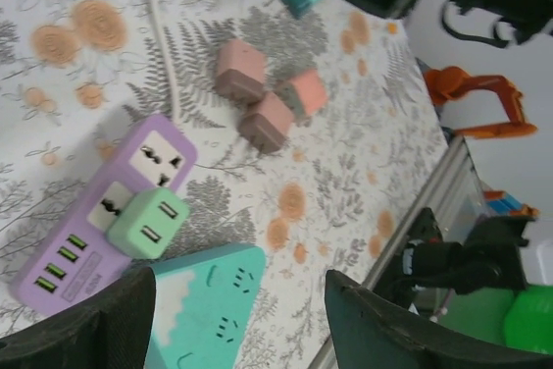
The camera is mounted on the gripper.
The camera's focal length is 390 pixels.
What is the distance that the fingertips are from the purple plastic power strip near x=75, y=263? (in inches) Answer: About 5.4in.
So if I just push forward from here, do I pass within 2in of the green plug near x=146, y=226? Write 1 for yes and 0 for no. Answer: 0
Is the green plug near x=146, y=226 still farther away than 4in along the line the tool tip is pointing? Write 1 for yes and 0 for no. Answer: 0
